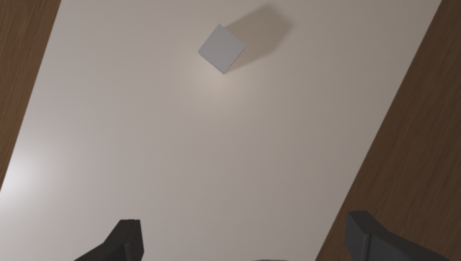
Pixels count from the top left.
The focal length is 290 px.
Input: What translation, sideways and vertical only, points the jaws at the cube? [cm]
Output: Left by 0.8 centimetres, up by 7.6 centimetres
Input: What translation, sideways and vertical only, points the jaws at the surface at (138,47)? [cm]
Output: Left by 13.5 centimetres, up by 7.7 centimetres
Input: What translation, sideways and vertical only, points the jaws at the surface at (352,51)? [cm]
Output: Right by 19.7 centimetres, up by 7.0 centimetres
